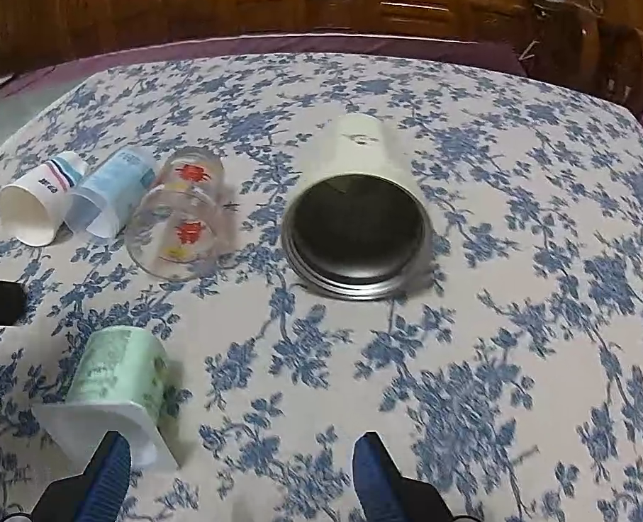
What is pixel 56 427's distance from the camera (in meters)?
0.172

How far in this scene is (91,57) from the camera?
54.14 inches

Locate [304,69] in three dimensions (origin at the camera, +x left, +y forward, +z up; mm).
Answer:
(15, 615, 290)

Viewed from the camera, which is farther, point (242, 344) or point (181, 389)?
point (242, 344)

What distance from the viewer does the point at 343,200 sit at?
27.0 centimetres

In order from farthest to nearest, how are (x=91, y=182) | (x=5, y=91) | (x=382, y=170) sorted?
(x=5, y=91)
(x=91, y=182)
(x=382, y=170)

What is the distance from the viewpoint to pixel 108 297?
11.53 inches

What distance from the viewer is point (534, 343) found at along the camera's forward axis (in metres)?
0.255

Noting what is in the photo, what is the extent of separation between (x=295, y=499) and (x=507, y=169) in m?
0.356

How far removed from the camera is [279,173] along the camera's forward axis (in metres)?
0.397

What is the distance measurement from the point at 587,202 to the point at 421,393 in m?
0.281

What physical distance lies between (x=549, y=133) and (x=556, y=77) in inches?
17.02

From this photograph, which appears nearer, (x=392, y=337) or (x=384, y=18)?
(x=392, y=337)

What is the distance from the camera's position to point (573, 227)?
340mm

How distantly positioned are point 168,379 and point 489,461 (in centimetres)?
19.0

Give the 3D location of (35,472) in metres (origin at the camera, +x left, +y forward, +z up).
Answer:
(0.164, 0.192, -0.120)

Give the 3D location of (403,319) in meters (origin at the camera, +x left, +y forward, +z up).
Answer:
(-0.052, 0.271, -0.035)

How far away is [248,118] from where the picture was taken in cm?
49.2

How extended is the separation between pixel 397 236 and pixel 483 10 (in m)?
1.144

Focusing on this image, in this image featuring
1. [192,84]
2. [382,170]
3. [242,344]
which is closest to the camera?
[382,170]

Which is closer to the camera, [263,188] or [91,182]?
[91,182]

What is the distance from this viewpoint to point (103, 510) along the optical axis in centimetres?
7.4

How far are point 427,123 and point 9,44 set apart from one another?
6.367 feet
